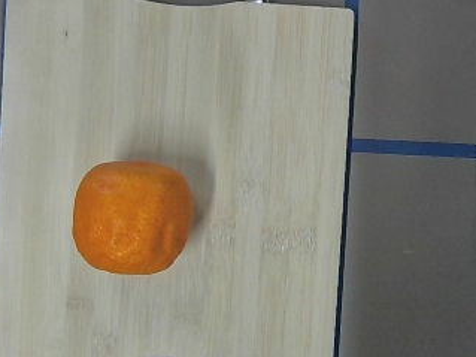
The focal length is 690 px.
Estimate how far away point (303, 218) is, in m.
0.49
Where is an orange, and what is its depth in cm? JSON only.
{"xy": [132, 205], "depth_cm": 41.9}
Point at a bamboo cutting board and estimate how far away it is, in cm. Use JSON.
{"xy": [224, 93], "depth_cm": 48.6}
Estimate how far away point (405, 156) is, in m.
0.49
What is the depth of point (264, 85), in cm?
48.6
